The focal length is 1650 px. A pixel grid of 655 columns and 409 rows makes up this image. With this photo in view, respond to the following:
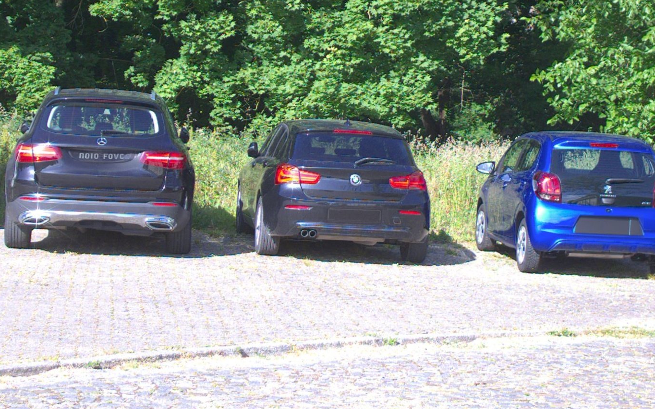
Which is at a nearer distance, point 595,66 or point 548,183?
point 548,183

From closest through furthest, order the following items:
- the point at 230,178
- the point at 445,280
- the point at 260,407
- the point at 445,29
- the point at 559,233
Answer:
the point at 260,407 < the point at 445,280 < the point at 559,233 < the point at 230,178 < the point at 445,29

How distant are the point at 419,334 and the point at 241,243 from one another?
621 cm

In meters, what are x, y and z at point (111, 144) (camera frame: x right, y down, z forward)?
(-2.07, -0.57, 15.69)

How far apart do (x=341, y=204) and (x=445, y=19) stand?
13202 mm

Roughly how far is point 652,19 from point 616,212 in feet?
58.3

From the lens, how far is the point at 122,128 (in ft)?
51.6

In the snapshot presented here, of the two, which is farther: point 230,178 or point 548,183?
point 230,178

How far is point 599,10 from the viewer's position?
33822mm

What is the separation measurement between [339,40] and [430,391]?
20018 millimetres

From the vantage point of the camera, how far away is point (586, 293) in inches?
599

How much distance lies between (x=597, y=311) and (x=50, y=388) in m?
6.27

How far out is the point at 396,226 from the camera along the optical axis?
1635 centimetres

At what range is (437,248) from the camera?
55.4ft

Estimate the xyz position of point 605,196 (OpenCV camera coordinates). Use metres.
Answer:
(2.82, -0.08, 16.75)

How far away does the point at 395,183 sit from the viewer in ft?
53.7

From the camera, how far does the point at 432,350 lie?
11.2 m

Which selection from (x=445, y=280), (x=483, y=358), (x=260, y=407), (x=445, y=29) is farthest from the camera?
(x=445, y=29)

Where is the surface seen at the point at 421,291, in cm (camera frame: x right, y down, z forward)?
(83, 76, 1455)

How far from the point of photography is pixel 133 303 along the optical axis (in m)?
12.7

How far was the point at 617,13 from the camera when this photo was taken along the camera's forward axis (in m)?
30.1

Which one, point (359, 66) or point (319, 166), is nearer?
point (319, 166)

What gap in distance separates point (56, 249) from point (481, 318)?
4945 millimetres
